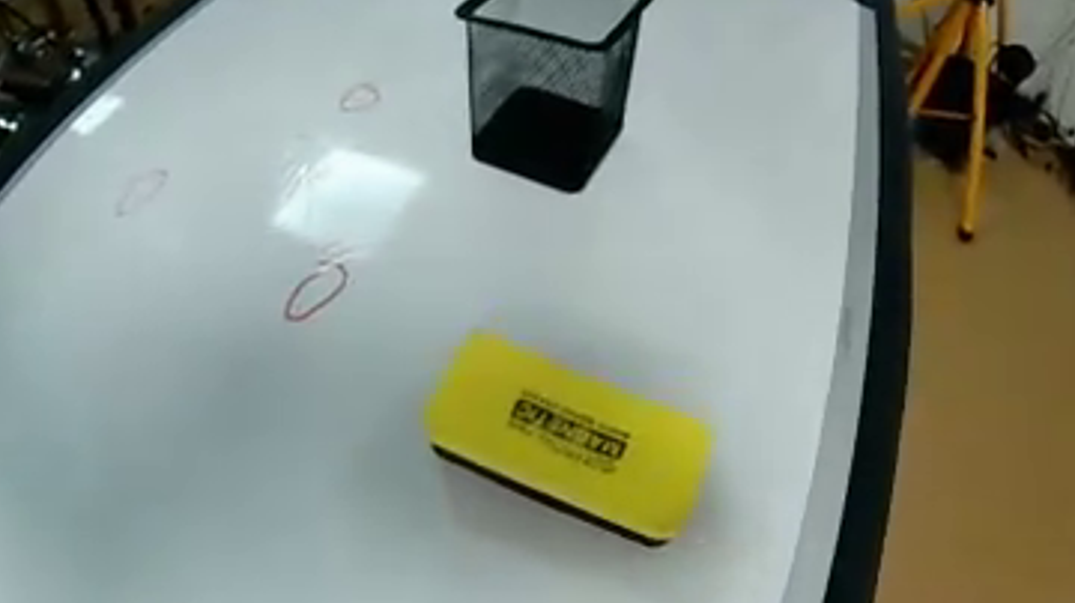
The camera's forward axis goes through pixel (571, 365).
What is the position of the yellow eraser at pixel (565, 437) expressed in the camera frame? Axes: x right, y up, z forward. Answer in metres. [0.000, -0.029, 0.240]
